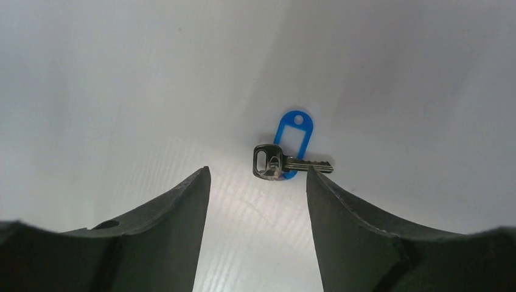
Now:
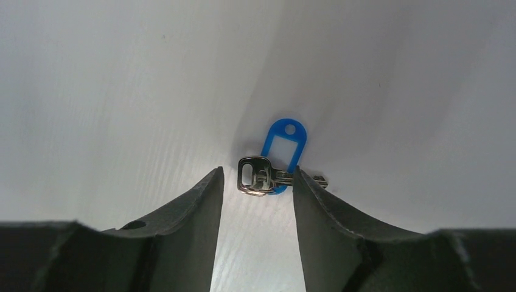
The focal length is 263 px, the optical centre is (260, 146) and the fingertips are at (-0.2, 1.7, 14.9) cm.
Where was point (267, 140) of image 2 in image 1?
[279, 130]
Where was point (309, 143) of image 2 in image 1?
[316, 131]
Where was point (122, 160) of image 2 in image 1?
[141, 152]
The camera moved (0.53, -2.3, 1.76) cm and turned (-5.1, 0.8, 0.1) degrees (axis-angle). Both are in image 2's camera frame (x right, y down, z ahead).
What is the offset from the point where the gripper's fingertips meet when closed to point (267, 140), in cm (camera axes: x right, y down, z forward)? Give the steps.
Same point in image 1: (279, 130)
Lens distortion: small
With the camera's turn undone = (279, 130) rotated by (5.1, -0.8, -0.1) degrees = (275, 106)
Disparity in y = 106 - 140 = -34 px
Pixels from centre = 106 - 146 = -40 px
Depth = (focal length * move down - pixels from centre * move ahead) / disparity = (263 * (-2.3) - (-40) * 1.76) / (-34) = (-604.9 - (-70.4)) / (-34) = -534.5 / (-34) = 15.7 cm
Right of the camera = (x - centre x) * depth / focal length = (267 - 260) * 15.7 / 263 = 0.4 cm
Down from the camera = (y - centre y) * depth / focal length = (140 - 146) * 15.7 / 263 = -0.4 cm
From the fingertips = (right, down, depth) - fingertips = (0.4, -0.4, 15.7) - (-0.2, 1.7, 14.9) = (0.6, -2.1, 0.8) cm
Between the fingers? no
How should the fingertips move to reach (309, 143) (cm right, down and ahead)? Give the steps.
Same point in image 1: (316, 131)
Lens distortion: small
With the camera's turn undone = (316, 131) rotated by (5.1, -0.8, -0.1) degrees = (313, 107)
Disparity in y = 107 - 143 = -36 px
Pixels from centre = 107 - 146 = -39 px
Depth = (focal length * move down - pixels from centre * move ahead) / disparity = (263 * (-2.3) - (-39) * 1.76) / (-36) = (-604.9 - (-68.64)) / (-36) = -536.26 / (-36) = 14.9 cm
Right of the camera = (x - centre x) * depth / focal length = (309 - 260) * 14.9 / 263 = 2.8 cm
Down from the camera = (y - centre y) * depth / focal length = (143 - 146) * 14.9 / 263 = -0.2 cm
From the fingertips = (right, down, depth) - fingertips = (2.8, -0.2, 14.9) - (-0.2, 1.7, 14.9) = (3.0, -1.9, 0.0) cm
Between the fingers? maybe
